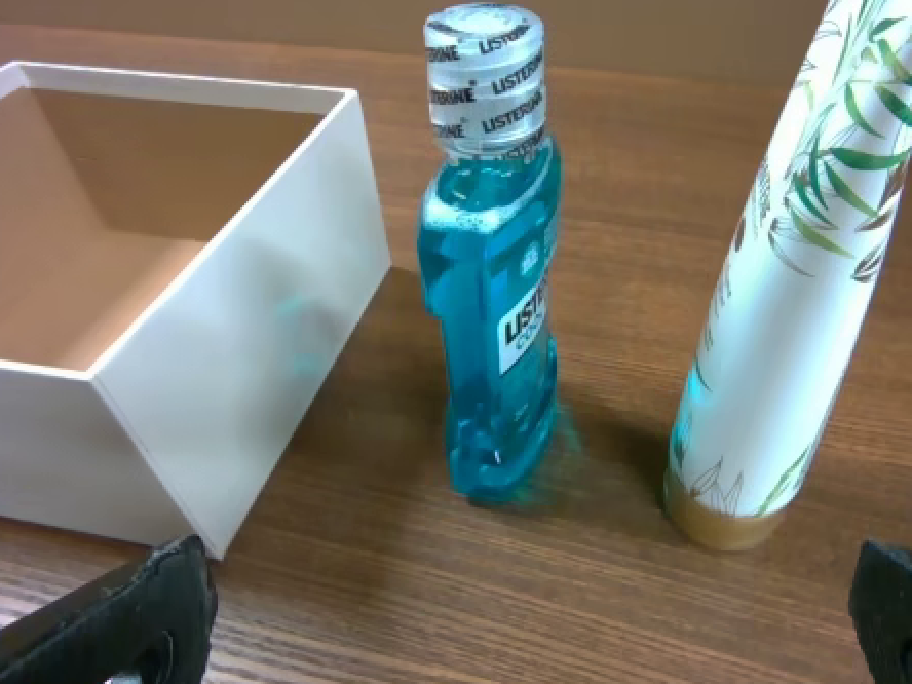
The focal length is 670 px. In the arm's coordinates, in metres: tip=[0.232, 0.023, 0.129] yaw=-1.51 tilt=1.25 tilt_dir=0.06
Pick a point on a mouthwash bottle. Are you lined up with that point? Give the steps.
Mouthwash bottle: pixel (498, 290)
Going straight down, the gripper lands: below the picture
Error right in the picture ≈ -0.016 m
Error up in the picture ≈ 0.106 m
Picture right, in the arm's axes = (cos(yaw), sin(yaw)) = (cos(-1.51), sin(-1.51)) = (0.061, -0.998)
Picture up, in the arm's axes = (-sin(yaw), cos(yaw)) = (0.998, 0.061)
Move = error right × picture right + error up × picture up = -0.016 × (0.061, -0.998) + 0.106 × (0.998, 0.061) = (0.105, 0.022) m
Goal = tip + move = (0.232, 0.023) + (0.105, 0.022) = (0.337, 0.045) m
Distance to move = √(0.105² + 0.022²) = 0.107 m
Lined up (within 0.02 m)? 0.107 ≥ 0.02, so no
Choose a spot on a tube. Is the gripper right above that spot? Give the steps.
Tube: pixel (814, 268)
Going straight down, the gripper lands: below the picture
Error right in the picture ≈ 0.067 m
Error up in the picture ≈ 0.089 m
Picture right, in the arm's axes = (cos(yaw), sin(yaw)) = (cos(-1.51), sin(-1.51)) = (0.061, -0.998)
Picture up, in the arm's axes = (-sin(yaw), cos(yaw)) = (0.998, 0.061)
Move = error right × picture right + error up × picture up = 0.067 × (0.061, -0.998) + 0.089 × (0.998, 0.061) = (0.093, -0.061) m
Goal = tip + move = (0.232, 0.023) + (0.093, -0.061) = (0.325, -0.038) m
Distance to move = √(0.093² + (-0.061)²) = 0.111 m
Lined up (within 0.02 m)? 0.111 ≥ 0.02, so no
